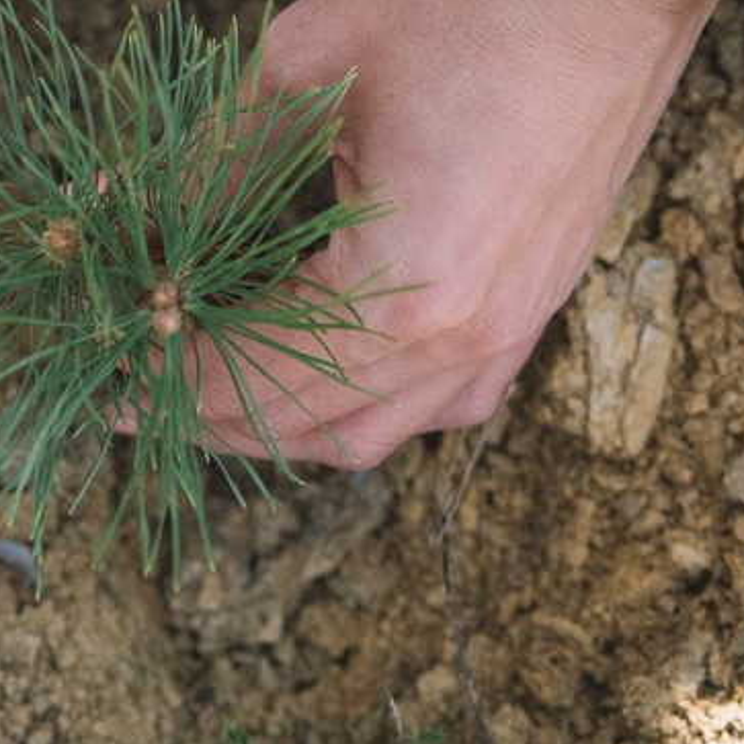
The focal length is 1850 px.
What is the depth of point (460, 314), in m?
0.435
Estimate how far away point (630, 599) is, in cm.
49.9
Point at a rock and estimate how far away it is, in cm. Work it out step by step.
Position in the image: (628, 349)
Endpoints: (615, 453), (638, 246)
Apparent size = √((638 − 615)² + (453 − 246)²) = 208 px
Real size ≈ 5.7 cm
Distance from the camera = focal length × real size / apparent size = 1850 × 5.7 / 208 = 50.7 cm
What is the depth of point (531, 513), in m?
0.523
